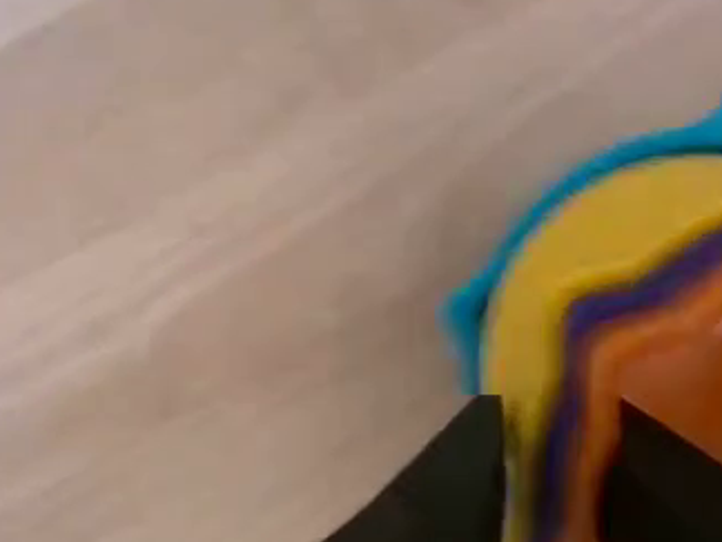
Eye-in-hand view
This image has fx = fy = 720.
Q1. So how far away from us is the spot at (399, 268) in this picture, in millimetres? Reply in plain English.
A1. Estimated at 180 mm.

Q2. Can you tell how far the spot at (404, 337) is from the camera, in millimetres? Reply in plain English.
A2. Somewhere near 182 mm.

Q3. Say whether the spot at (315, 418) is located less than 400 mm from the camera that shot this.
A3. yes

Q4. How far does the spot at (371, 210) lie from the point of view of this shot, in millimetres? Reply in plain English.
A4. 179 mm from the camera.

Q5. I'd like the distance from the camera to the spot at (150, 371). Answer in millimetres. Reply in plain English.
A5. 186 mm from the camera.

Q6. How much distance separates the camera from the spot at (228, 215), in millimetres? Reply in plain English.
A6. The camera is 181 mm from the spot at (228, 215).

